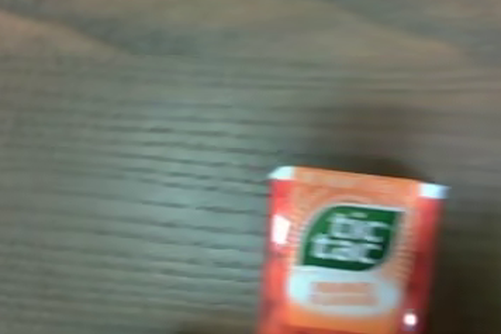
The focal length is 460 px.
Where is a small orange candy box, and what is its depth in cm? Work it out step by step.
Pixel: (352, 219)
Opposite edges: (262, 299), (424, 319)
Apparent size = sqrt((424 - 262)^2 + (319 - 299)^2) = 163 px
Actual size ≈ 3.5 cm
Distance = focal length * actual size / apparent size = 460 * 3.5 / 163 = 9.9 cm
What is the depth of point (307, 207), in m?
0.097
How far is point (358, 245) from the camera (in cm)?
9.7
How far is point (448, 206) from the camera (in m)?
0.113
